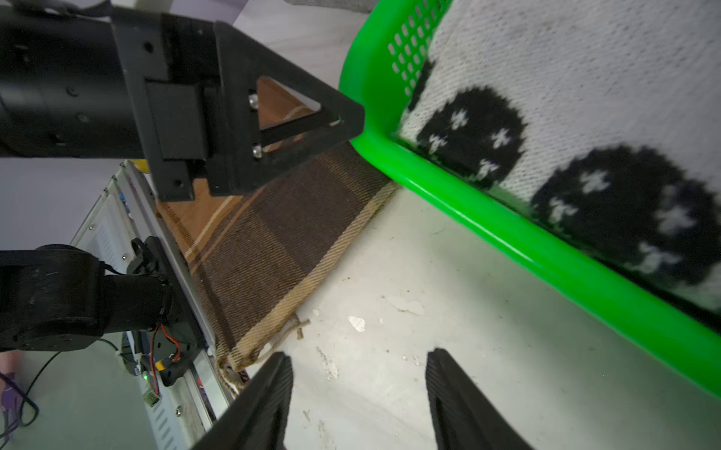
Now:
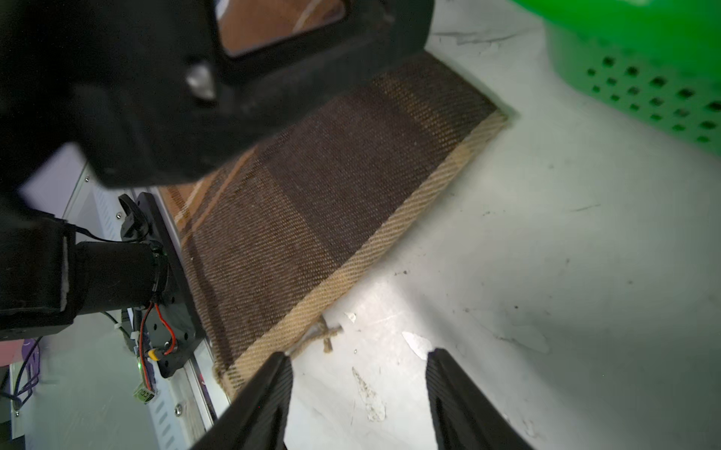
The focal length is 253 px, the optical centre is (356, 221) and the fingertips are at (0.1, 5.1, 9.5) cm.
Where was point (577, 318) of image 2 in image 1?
[436, 292]
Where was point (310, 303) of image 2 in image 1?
[287, 300]
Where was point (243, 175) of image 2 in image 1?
[241, 220]
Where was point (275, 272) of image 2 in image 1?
[264, 283]
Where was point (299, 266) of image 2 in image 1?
[280, 277]
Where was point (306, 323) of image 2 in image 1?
[285, 314]
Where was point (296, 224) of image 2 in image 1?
[279, 251]
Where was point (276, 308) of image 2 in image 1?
[265, 307]
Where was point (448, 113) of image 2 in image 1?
[364, 183]
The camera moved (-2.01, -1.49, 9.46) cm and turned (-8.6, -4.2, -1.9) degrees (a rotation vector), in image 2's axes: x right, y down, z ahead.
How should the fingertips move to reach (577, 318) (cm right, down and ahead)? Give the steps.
In image 1: (436, 292)
Lens distortion: small
Without the rotation = (436, 292) rotated by (8.6, 4.2, 1.9) degrees = (452, 257)
Shift in x = 452 - 577 = -125 px
Pixels from centre = 452 - 356 = 96 px
Depth = (focal length * move right - pixels from centre * move ahead) / shift = (253 * (-2.01) - 96 * 9.46) / (-125) = (-508.53 - 908.16) / (-125) = -1416.69 / (-125) = 11.3 cm
Right of the camera: about 9.9 cm
Down from the camera: about 4.1 cm
Offset = (right, down, depth) - fingertips = (9.9, 4.1, 11.3) - (0.1, 5.1, 9.5) = (9.8, -1.0, 1.8) cm
Between the fingers? no
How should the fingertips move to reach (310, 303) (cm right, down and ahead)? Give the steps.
In image 1: (287, 300)
Lens distortion: small
Without the rotation = (287, 300) rotated by (8.6, 4.2, 1.9) degrees = (307, 257)
Shift in y = 257 - 303 = -46 px
Pixels from centre = 257 - 221 = 36 px
Depth = (focal length * move down - pixels from centre * move ahead) / shift = (253 * (-1.49) - 36 * 9.46) / (-46) = (-376.97 - 340.56) / (-46) = -717.53 / (-46) = 15.6 cm
Right of the camera: about -2.8 cm
Down from the camera: about 4.7 cm
Offset = (right, down, depth) - fingertips = (-2.8, 4.7, 15.6) - (0.1, 5.1, 9.5) = (-2.9, -0.4, 6.1) cm
Between the fingers? no
